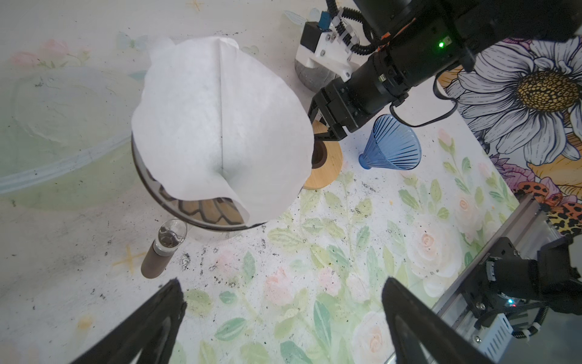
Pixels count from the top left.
- the white paper cone coffee filter target offset from the jaw tips (metres; count right and up and forward as positive): [-0.049, 0.046, 0.105]
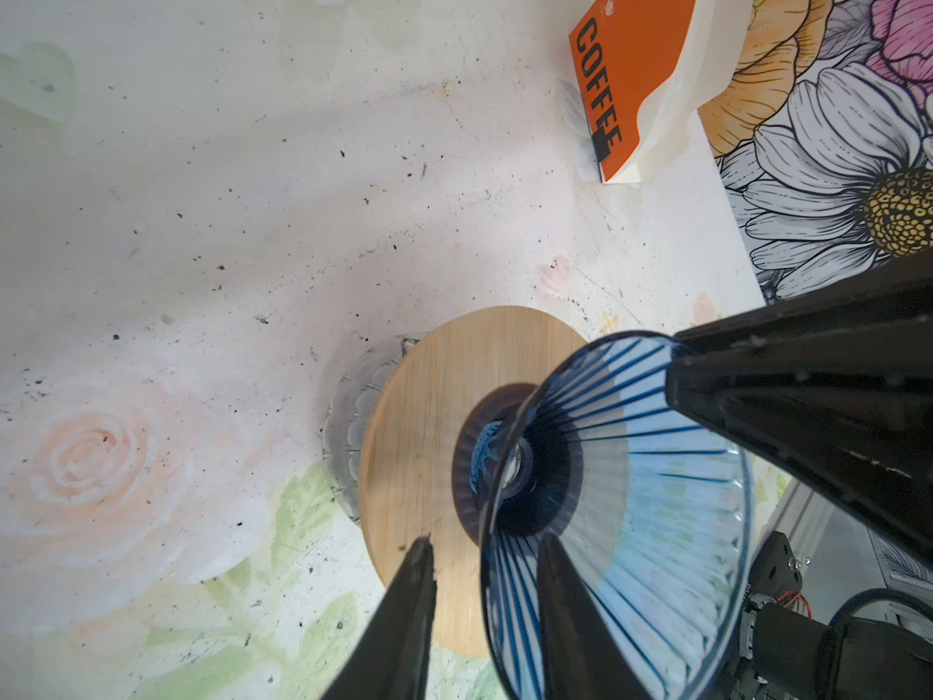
- the round wooden disc at (414,436) target offset from the jaw tips (metres; count right and up and forward as positive): [-0.023, 0.001, 0.043]
